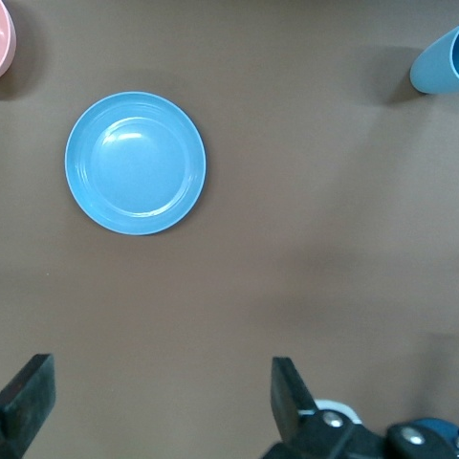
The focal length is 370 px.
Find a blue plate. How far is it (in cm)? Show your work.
Pixel: (136, 163)
Endpoints: (64, 163), (206, 163)
Size in the image = 206 - 64 = 142 px
Actual size: about 20.2 cm
Depth = focal length * actual size / size in the image = 370 * 20.2 / 142 = 52.6 cm
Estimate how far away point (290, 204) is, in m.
0.55
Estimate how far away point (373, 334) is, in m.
0.58
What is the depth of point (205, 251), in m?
0.56
